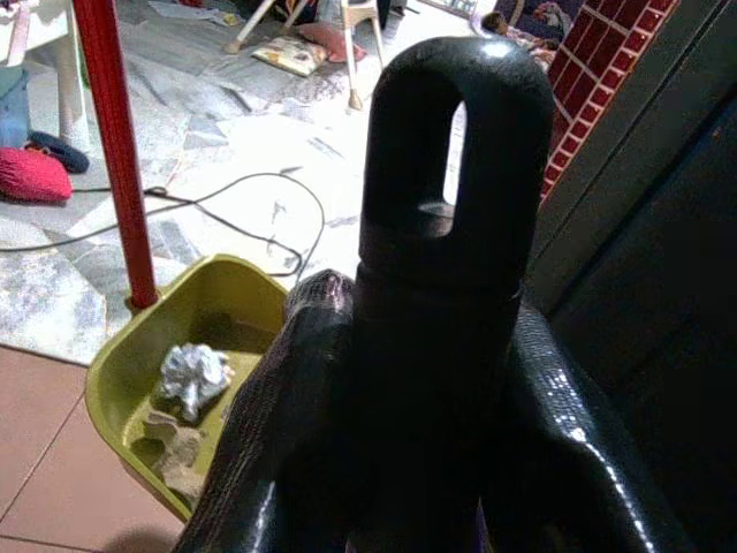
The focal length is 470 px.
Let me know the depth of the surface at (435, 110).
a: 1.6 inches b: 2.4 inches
b
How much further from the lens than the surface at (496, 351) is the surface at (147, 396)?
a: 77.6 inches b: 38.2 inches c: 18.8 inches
c
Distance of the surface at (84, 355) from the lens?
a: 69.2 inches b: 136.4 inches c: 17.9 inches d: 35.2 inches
d
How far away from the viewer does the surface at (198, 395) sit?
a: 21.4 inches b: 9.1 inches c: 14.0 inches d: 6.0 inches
a
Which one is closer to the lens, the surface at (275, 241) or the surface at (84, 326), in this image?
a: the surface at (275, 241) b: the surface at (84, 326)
b
